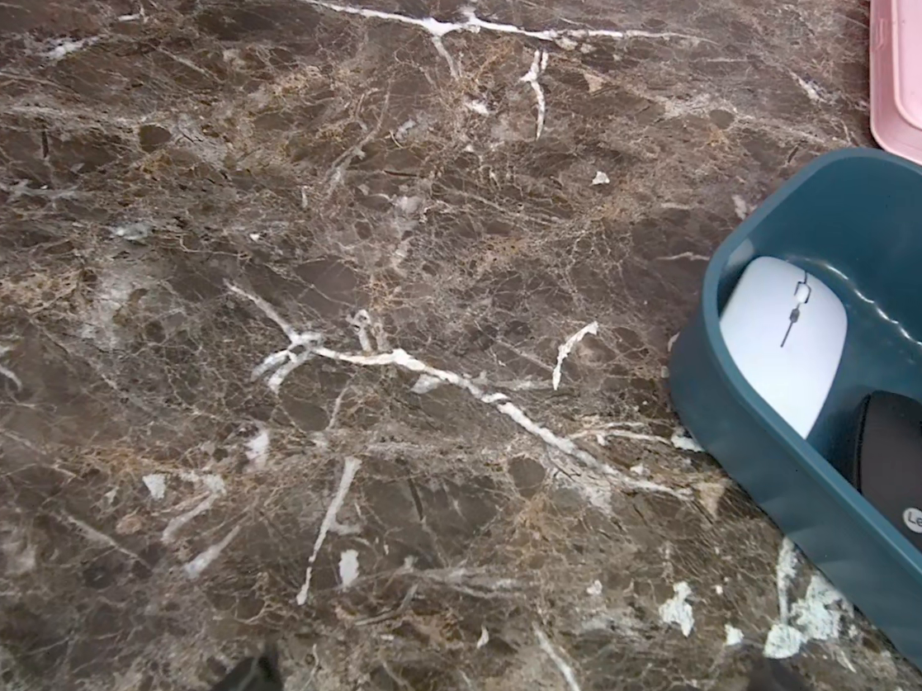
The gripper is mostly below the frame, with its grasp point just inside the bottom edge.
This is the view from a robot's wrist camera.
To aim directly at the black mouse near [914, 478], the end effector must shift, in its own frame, down.
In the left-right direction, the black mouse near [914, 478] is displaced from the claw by 17.4 centimeters right.
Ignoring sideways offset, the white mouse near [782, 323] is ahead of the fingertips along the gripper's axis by 18.0 centimeters.
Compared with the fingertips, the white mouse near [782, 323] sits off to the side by 12.9 centimeters right.
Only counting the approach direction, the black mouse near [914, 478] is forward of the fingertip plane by 13.0 centimeters.
